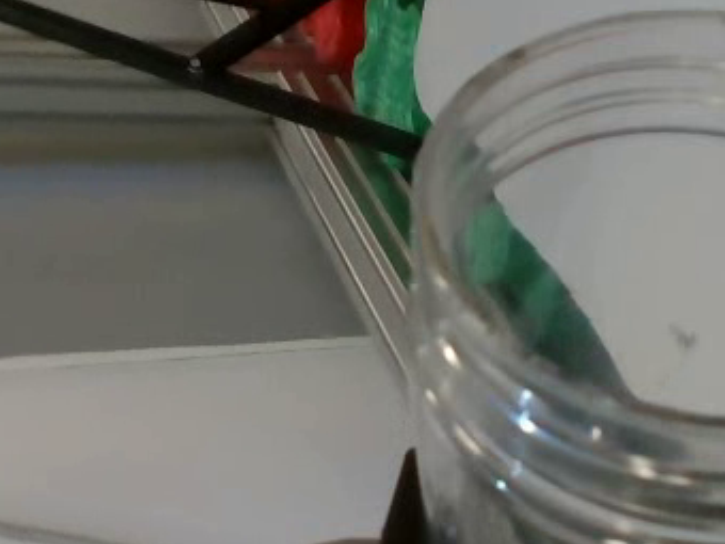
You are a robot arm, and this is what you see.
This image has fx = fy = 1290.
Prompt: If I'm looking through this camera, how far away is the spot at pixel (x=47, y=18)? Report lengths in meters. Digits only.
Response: 0.708

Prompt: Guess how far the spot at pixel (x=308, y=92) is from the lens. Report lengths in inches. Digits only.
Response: 40.8

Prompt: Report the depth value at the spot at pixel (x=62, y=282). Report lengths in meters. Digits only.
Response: 0.880

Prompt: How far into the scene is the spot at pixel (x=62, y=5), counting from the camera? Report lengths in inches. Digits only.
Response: 44.4

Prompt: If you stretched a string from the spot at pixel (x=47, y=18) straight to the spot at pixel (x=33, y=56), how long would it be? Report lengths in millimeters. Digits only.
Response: 301

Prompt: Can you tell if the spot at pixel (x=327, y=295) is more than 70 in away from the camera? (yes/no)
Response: no

